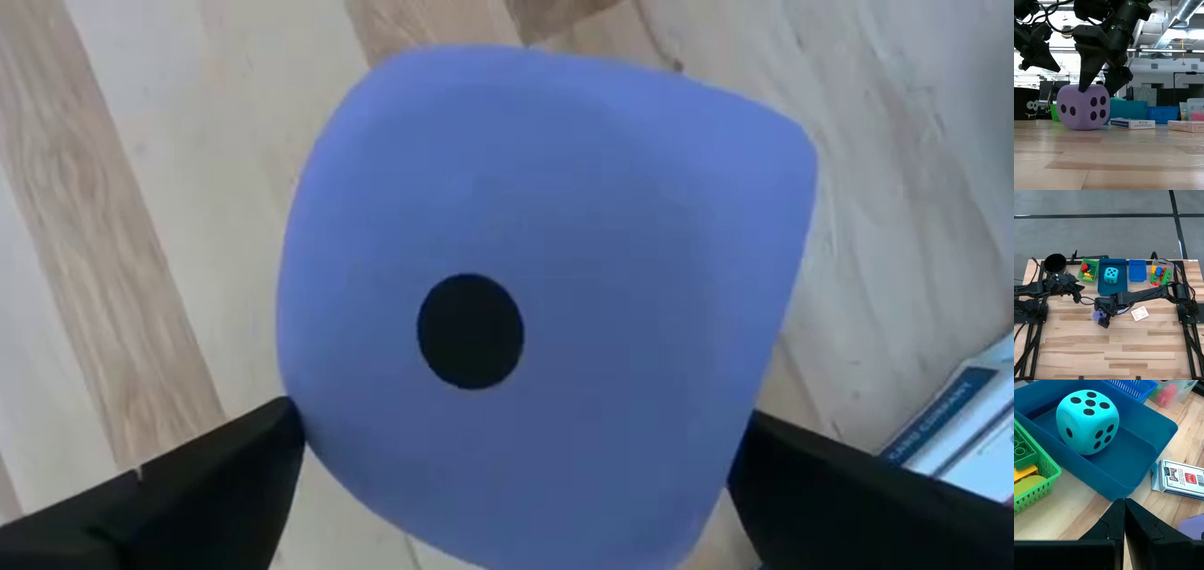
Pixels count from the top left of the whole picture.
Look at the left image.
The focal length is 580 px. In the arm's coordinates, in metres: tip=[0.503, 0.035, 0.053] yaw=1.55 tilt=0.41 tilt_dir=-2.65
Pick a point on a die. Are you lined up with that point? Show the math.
Die: at (540, 303)
Going straight down, the gripper lands at: (514, 424)
Gap right in the picture ≈ 0.007 m
Gap up in the picture ≈ 0.022 m
Picture right, in the arm's axes = (cos(yaw), sin(yaw)) = (cos(1.55), sin(1.55)) = (0.021, 1.000)
Picture up, in the arm's axes = (-sin(yaw), cos(yaw)) = (-1.000, 0.021)
Move = gap right · picture right + gap up · picture up = 0.007 · (0.021, 1.000) + 0.022 · (-1.000, 0.021) = (-0.022, 0.007) m
Target = tip + move = (0.503, 0.035) + (-0.022, 0.007) = (0.481, 0.042) m
Distance to move = √((-0.022)² + 0.007²) = 0.023 m
Lined up (within 0.02 m)? 0.023 ≥ 0.02, so no
